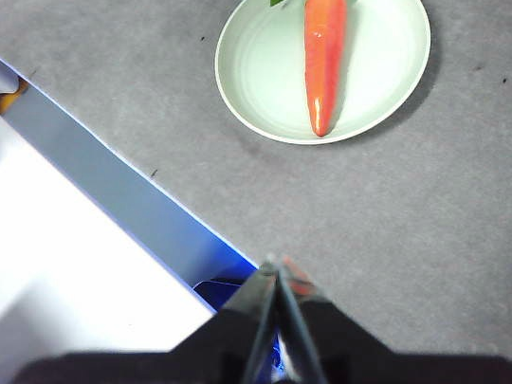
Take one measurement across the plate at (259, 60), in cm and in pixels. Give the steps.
True size ≈ 20.2 cm
Edge pixels: (215, 59), (429, 47)
Size in pixels = √((429 - 215)² + (59 - 47)²) = 214 px
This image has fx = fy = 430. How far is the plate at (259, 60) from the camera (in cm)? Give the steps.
Distance = focal length · true size / size in pixels = 430 · 20.2 / 214 = 40.6 cm
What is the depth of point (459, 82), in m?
0.378
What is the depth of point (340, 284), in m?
0.343
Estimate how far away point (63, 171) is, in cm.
44.9
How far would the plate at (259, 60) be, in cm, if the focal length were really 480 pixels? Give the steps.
Distance = focal length · true size / size in pixels = 480 · 20.2 / 214 = 45.3 cm
